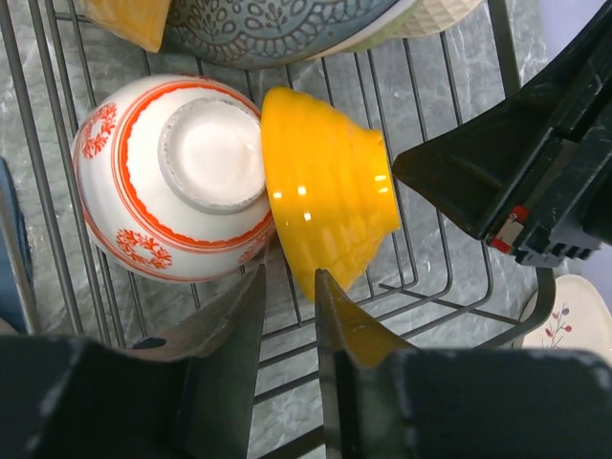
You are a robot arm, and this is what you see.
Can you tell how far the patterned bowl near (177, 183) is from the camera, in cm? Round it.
15 centimetres.
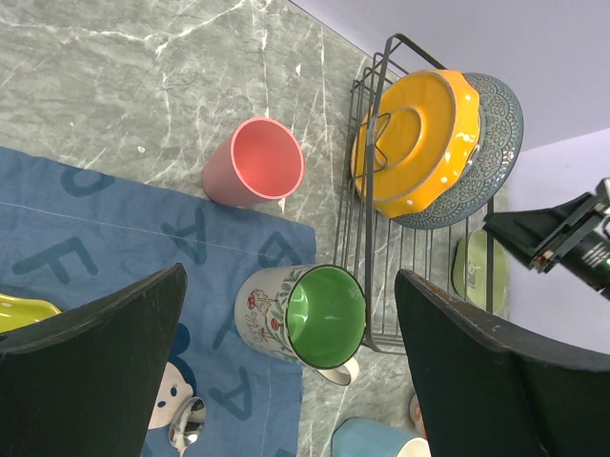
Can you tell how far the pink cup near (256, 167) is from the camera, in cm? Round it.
41 centimetres.
